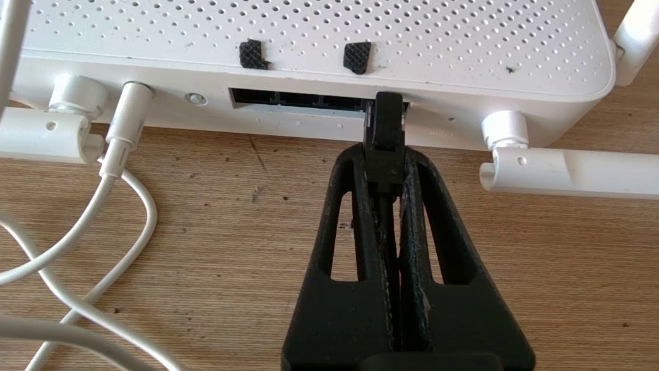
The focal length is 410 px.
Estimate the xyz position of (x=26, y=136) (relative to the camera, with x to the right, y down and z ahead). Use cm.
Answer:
(-8.7, -1.4, 12.1)

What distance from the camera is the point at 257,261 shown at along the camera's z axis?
135 millimetres

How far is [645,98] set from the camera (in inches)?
6.41

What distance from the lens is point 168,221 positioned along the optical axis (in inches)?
5.51

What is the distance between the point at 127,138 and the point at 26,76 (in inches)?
1.59

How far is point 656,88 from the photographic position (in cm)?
16.5

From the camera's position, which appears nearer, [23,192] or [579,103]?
[579,103]

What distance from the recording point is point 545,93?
0.119 metres

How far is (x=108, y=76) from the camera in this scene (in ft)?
0.409

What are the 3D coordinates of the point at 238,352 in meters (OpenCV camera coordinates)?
(-0.027, 0.050, 0.124)

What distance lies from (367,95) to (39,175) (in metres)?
0.114

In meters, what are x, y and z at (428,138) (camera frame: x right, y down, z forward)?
(0.036, -0.017, 0.147)

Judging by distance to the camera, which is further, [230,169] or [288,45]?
[230,169]

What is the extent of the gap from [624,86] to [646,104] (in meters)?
0.011

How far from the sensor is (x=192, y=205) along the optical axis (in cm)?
14.2

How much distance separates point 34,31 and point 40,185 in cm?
5.0

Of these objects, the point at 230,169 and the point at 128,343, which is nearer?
the point at 128,343

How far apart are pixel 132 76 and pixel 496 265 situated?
0.130 metres

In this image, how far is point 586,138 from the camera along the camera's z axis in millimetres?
155

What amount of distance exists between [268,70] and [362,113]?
3.5 centimetres

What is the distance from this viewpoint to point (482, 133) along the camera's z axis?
0.131 metres
